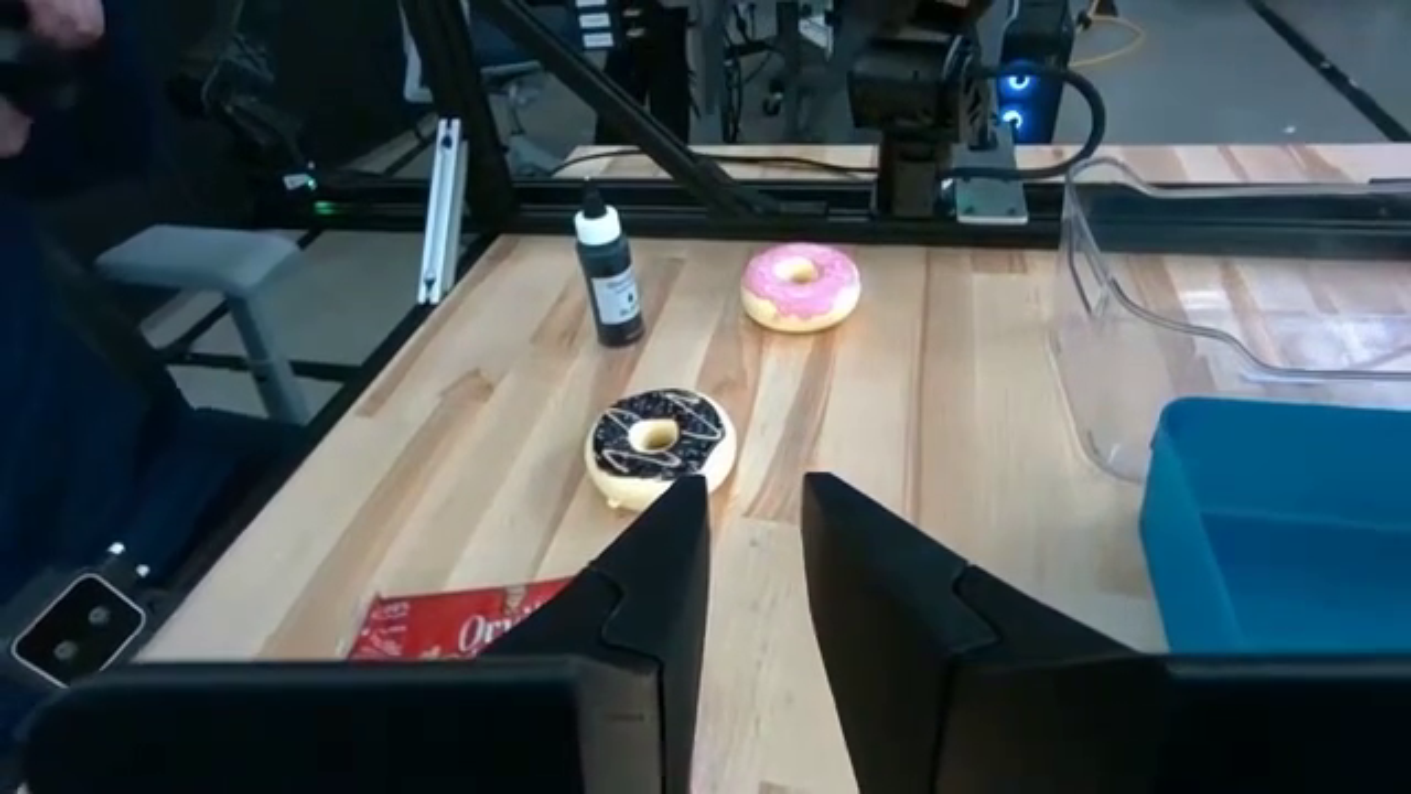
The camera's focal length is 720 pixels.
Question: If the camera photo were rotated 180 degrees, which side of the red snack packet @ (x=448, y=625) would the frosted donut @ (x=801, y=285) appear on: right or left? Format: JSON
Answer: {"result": "left"}

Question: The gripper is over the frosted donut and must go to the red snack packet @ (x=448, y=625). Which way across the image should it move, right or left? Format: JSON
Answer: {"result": "left"}

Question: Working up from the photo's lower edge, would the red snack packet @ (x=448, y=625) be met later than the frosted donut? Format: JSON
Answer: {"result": "no"}

